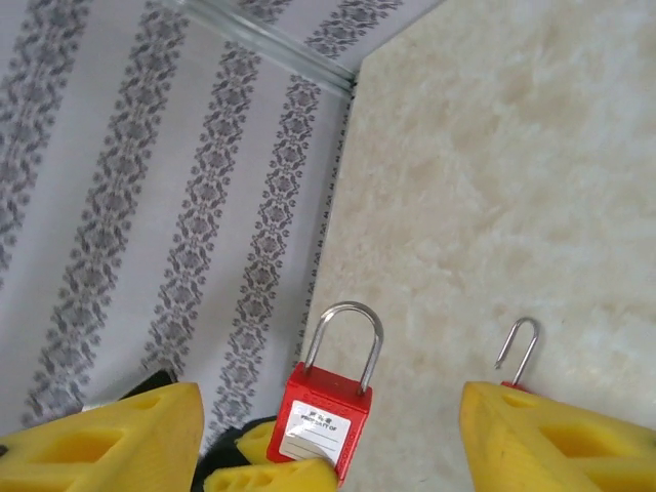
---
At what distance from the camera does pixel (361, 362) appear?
548 mm
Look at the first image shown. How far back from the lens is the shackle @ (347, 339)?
586 mm
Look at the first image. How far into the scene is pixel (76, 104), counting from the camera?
595 mm
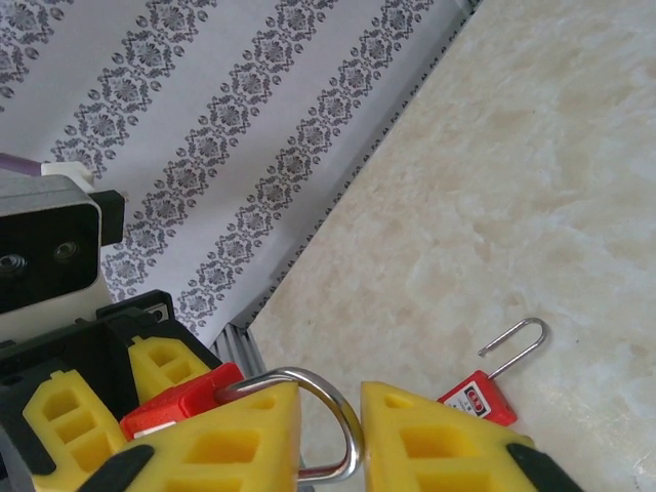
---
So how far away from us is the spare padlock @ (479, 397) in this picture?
297 mm
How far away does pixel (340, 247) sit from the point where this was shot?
583 mm
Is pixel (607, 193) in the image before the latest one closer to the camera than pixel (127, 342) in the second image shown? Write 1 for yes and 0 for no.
0
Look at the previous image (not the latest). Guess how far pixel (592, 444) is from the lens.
71 mm
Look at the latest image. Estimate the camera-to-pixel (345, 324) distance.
489 mm
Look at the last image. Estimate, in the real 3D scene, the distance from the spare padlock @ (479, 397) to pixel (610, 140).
245 mm
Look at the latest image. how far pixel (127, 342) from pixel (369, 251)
389 mm
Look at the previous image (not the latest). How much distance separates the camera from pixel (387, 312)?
526 mm
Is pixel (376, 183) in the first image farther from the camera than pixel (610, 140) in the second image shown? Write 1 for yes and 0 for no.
1
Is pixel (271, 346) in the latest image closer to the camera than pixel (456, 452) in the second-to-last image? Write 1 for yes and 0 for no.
0
